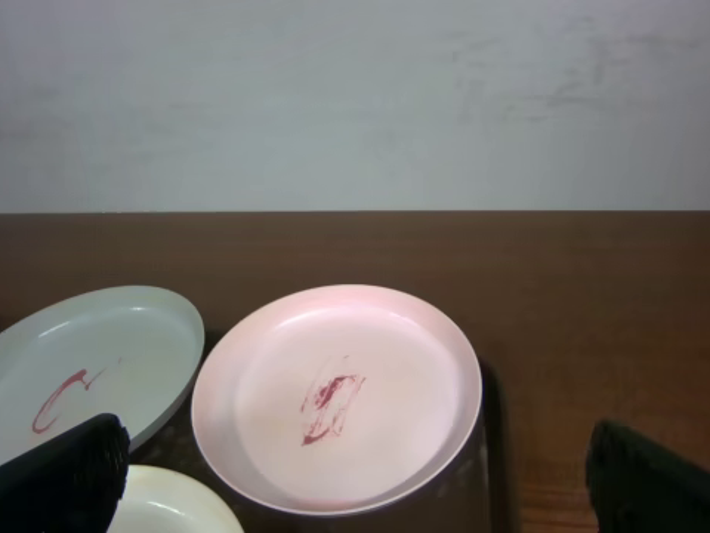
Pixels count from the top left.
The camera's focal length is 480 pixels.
Horizontally, the plate located at [99, 356] is offset from the gripper to the left.
Moving straight along its axis, the tool tip reaches the level of the plate located at [99, 356] after 24.5 centimeters.
